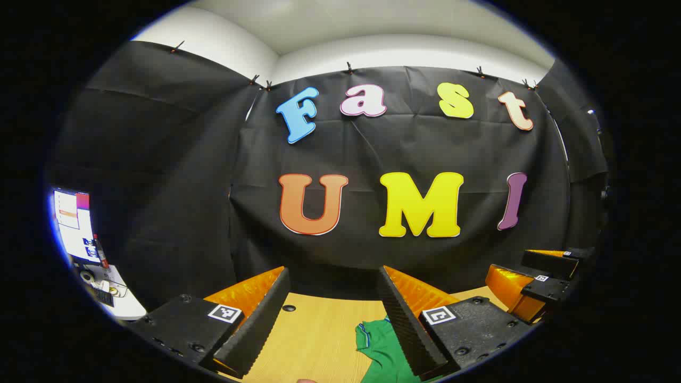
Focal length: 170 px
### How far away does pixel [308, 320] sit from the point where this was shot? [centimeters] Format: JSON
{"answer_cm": 40.0}

